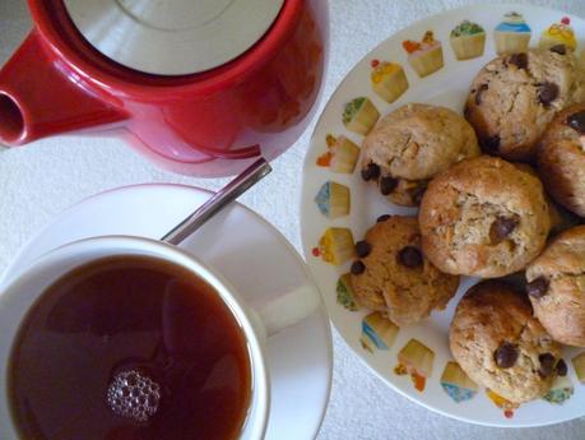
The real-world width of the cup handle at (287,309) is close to 0.4 in.
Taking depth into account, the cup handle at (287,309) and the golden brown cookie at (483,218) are 4.2 in apart.
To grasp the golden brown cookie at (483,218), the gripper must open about 1.9 in.
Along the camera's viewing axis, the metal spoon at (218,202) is 15.0 in out.
